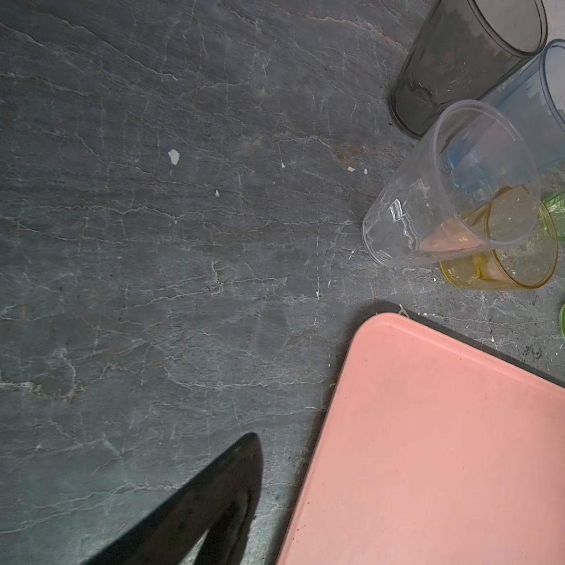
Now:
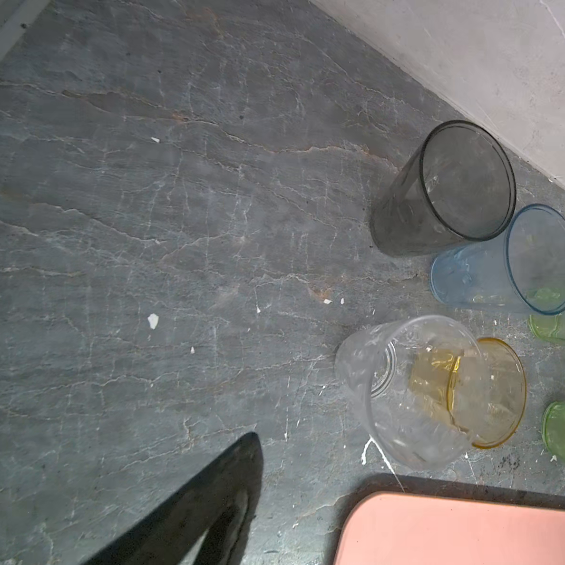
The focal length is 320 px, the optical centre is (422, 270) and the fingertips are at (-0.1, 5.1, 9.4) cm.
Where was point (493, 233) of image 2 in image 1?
[533, 51]
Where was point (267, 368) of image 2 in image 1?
[295, 224]
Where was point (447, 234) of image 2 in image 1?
[489, 40]
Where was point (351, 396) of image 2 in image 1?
[380, 264]
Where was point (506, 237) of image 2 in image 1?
[542, 63]
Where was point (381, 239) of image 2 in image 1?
[402, 116]
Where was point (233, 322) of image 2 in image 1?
[257, 172]
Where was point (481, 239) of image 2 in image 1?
[521, 53]
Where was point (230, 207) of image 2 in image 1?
[248, 58]
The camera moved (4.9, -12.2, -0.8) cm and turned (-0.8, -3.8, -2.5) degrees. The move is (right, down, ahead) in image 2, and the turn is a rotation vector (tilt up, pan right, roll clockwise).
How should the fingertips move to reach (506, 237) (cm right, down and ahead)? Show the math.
Match in image 1: (542, 63)
Lens distortion: small
Without the rotation = (542, 63) rotated by (0.8, 3.8, 2.5) degrees = (578, 57)
Parallax in y = 57 − 237 = -180 px
Pixels from centre = 57 − 270 = -213 px
Depth = (focal length × move down − pixels from centre × move ahead) ÷ parallax = (320 × (-12.2) − (-213) × (-0.8)) ÷ (-180) = (-3904 − 170.4) ÷ (-180) = -4074.4 ÷ (-180) = 22.6 cm
Right of the camera = (x − centre x) × depth ÷ focal length = (506 − 422) × 22.6 ÷ 320 = 5.9 cm
Down from the camera = (y − centre y) × depth ÷ focal length = (237 − 270) × 22.6 ÷ 320 = -2.3 cm
From the fingertips = (right, down, depth) − fingertips = (5.9, -2.3, 22.6) − (-0.1, 5.1, 9.4) = (6.0, -7.4, 13.2) cm
Between the fingers? no
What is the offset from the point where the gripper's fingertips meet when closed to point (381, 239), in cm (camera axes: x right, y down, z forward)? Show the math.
Match in image 1: (402, 116)
Lens distortion: small
Without the rotation = (402, 116) rotated by (0.8, 3.8, 2.5) degrees = (430, 110)
Parallax in y = 110 − 239 = -129 px
Pixels from centre = 110 − 270 = -160 px
Depth = (focal length × move down − pixels from centre × move ahead) ÷ parallax = (320 × (-12.2) − (-160) × (-0.8)) ÷ (-129) = (-3904 − 128) ÷ (-129) = -4032 ÷ (-129) = 31.3 cm
Right of the camera ≈ -4.0 cm
Down from the camera ≈ -2.8 cm
From the fingertips = (right, down, depth) − fingertips = (-4.0, -2.8, 31.3) − (-0.1, 5.1, 9.4) = (-3.9, -7.9, 21.9) cm
Between the fingers? no
